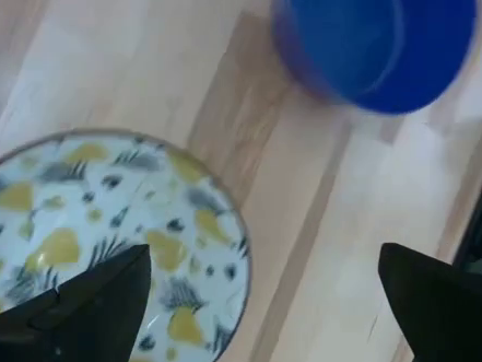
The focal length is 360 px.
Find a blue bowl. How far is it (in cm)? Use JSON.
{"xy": [374, 53], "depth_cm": 23.6}
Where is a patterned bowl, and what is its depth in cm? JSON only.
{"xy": [42, 235], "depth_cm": 16.8}
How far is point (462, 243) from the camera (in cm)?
28.6
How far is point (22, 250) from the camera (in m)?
0.162
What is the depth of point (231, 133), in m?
0.212
